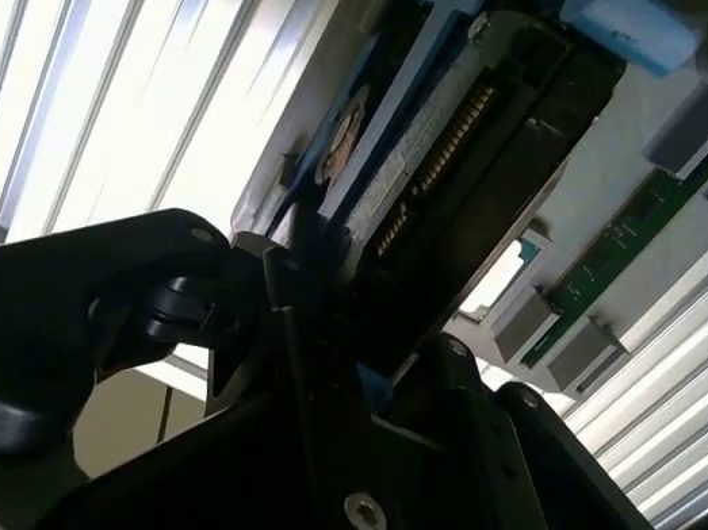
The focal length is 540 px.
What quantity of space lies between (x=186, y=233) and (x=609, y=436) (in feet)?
1.015

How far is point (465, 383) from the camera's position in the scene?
0.111 meters

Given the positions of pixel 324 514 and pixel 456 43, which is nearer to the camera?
pixel 324 514

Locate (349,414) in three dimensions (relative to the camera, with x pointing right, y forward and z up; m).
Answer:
(-0.001, 0.079, -0.022)

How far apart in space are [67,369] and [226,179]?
188 mm

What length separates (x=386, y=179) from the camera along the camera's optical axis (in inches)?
4.73

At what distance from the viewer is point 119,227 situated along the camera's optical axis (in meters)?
0.096

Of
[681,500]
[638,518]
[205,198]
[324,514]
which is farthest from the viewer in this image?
[681,500]

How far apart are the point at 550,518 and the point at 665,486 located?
0.312m

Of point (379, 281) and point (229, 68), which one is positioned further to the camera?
point (229, 68)

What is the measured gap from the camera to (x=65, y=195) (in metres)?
0.247

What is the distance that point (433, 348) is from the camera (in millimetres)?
120

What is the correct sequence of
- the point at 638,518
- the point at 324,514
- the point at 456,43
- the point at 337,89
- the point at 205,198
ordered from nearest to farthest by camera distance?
the point at 324,514
the point at 638,518
the point at 456,43
the point at 337,89
the point at 205,198

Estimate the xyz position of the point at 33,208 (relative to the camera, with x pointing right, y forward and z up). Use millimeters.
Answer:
(-154, 249, 27)

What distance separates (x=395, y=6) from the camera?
0.196m

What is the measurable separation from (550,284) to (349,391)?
0.671 feet

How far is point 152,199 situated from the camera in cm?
24.9

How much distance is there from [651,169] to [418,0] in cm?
14.0

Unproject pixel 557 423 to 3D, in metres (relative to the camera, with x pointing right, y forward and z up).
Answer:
(0.042, 0.111, -0.033)

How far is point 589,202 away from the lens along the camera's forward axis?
0.809ft

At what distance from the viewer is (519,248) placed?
0.245 meters

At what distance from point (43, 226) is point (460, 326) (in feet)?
0.689
